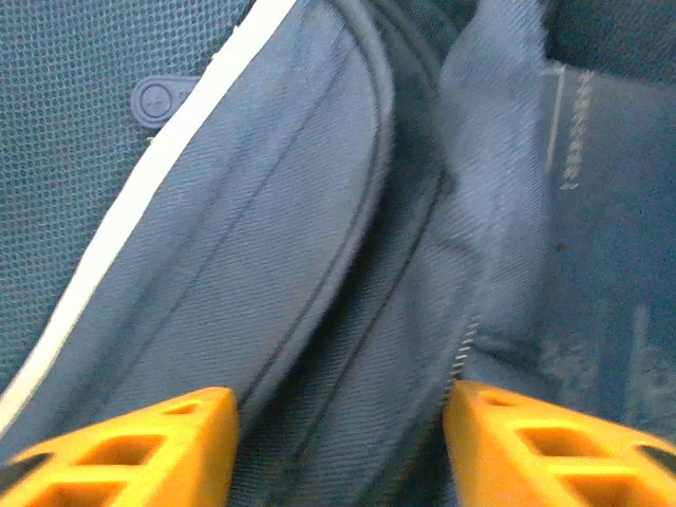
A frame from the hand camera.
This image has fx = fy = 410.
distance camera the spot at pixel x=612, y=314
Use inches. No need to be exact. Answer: I'd say 6 in.
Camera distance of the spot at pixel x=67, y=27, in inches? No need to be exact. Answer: Looks like 4 in.
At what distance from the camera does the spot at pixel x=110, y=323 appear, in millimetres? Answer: Close to 101 mm.
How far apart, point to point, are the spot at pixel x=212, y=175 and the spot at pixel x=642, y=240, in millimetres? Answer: Approximately 164 mm.
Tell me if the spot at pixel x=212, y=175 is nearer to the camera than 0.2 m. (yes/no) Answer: Yes.
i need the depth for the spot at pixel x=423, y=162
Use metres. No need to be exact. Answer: About 0.10 m.
